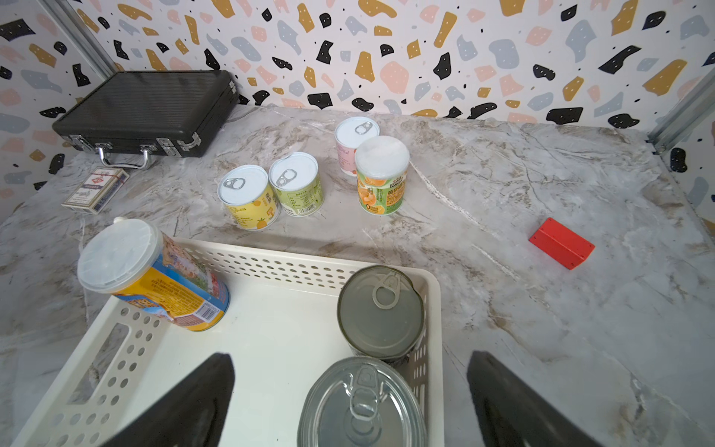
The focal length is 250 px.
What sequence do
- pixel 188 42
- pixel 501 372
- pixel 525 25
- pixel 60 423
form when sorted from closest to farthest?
pixel 501 372 → pixel 60 423 → pixel 525 25 → pixel 188 42

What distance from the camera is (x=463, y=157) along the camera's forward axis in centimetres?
45.3

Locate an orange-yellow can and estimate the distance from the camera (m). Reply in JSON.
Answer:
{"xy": [155, 278], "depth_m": 0.231}

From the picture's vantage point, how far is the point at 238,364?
0.296 metres

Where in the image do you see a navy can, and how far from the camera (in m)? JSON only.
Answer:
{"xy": [381, 309], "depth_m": 0.213}

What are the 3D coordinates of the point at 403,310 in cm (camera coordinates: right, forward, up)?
(4.3, 21.1, -7.0)

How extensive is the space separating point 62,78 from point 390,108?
28.60 inches

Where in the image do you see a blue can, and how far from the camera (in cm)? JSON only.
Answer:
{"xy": [360, 406], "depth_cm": 17.7}

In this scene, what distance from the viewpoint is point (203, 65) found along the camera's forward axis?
1.885ft

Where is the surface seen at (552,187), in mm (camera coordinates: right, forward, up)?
(321, 402, 51)

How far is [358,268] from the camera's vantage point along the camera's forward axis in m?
0.269

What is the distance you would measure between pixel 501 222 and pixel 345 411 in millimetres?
325

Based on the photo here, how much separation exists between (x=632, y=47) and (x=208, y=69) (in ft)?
2.617

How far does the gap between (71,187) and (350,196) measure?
546 millimetres

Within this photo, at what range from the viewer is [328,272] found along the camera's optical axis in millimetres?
293

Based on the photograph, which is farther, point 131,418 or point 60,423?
point 131,418

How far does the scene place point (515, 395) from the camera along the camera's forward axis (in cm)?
7.3

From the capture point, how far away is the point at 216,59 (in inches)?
21.95

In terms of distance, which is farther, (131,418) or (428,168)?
(428,168)

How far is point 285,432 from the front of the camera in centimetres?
25.9
